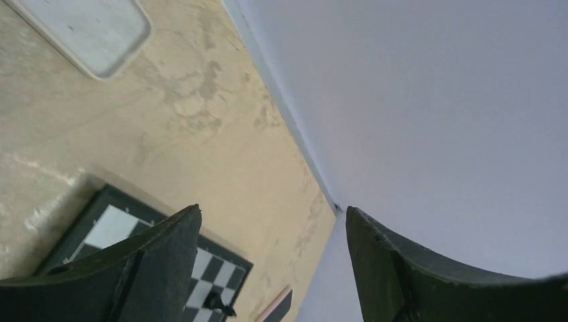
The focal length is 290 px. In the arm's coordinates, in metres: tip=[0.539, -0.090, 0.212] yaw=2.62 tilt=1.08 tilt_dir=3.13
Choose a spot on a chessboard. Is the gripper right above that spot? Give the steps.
Chessboard: pixel (115, 217)
Where the gripper would land: (79, 143)
Offset right in the picture ≈ 0.005 m
Offset up in the picture ≈ -0.070 m
Picture right, in the arm's axes = (cos(yaw), sin(yaw)) = (cos(2.62), sin(2.62)) = (-0.867, 0.498)
Picture up, in the arm's axes = (-sin(yaw), cos(yaw)) = (-0.498, -0.867)
Move = offset right × picture right + offset up × picture up = 0.005 × (-0.867, 0.498) + (-0.070) × (-0.498, -0.867) = (0.031, 0.063) m
Goal = tip + move = (0.539, -0.090) + (0.031, 0.063) = (0.570, -0.027) m
Distance to move = √(0.031² + 0.063²) = 0.070 m
Lined up (within 0.02 m)? 0.070 ≥ 0.02, so no
